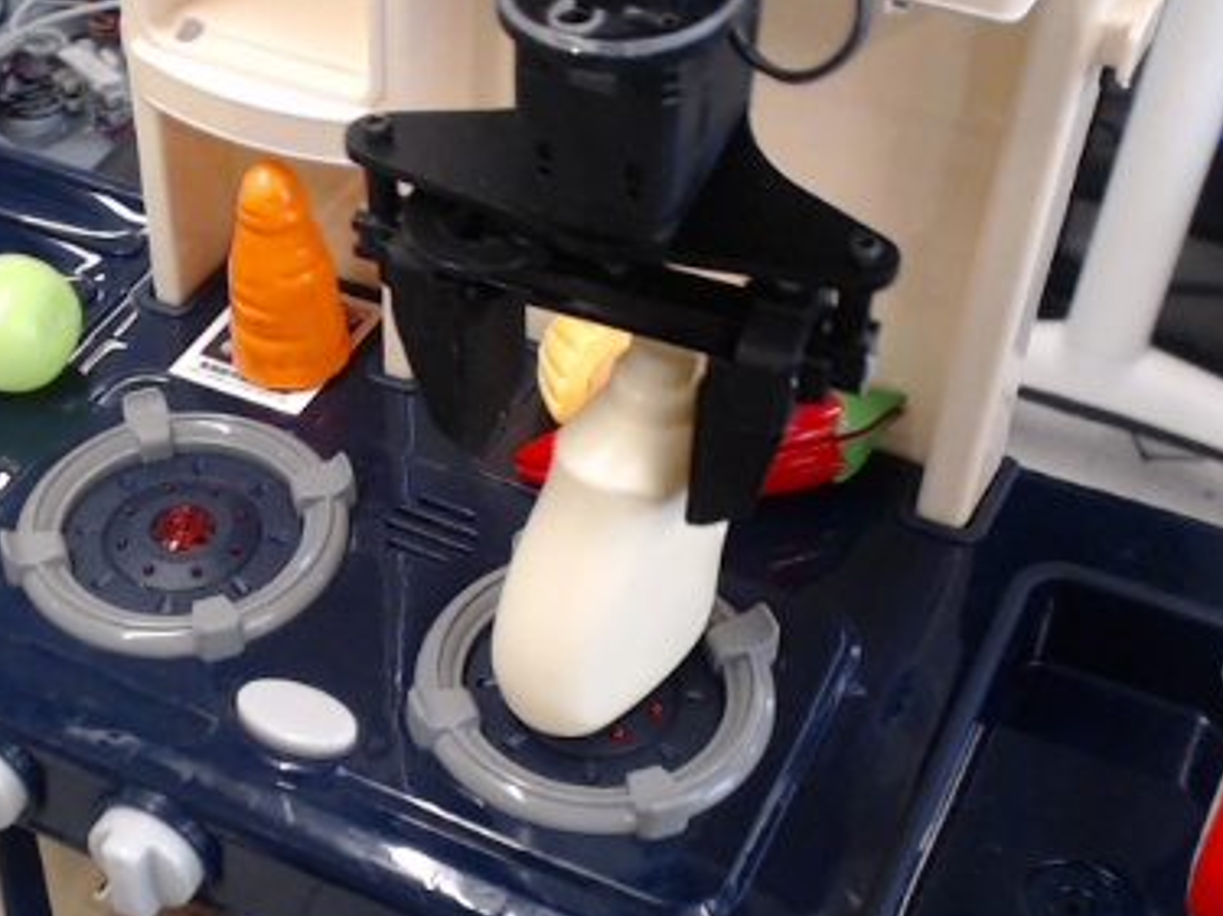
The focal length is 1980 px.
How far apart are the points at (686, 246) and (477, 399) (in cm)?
7.3
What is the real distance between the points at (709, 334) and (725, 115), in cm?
3.9
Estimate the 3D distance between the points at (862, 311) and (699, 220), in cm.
3.2
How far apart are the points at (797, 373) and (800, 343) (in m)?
0.007
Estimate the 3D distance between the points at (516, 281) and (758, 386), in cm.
5.1
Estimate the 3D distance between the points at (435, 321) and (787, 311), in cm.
6.8
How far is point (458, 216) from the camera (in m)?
0.369
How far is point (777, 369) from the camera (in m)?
0.345
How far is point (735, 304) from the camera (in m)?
0.356
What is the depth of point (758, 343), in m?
0.345
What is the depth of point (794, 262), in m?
0.336
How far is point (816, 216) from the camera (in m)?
0.343
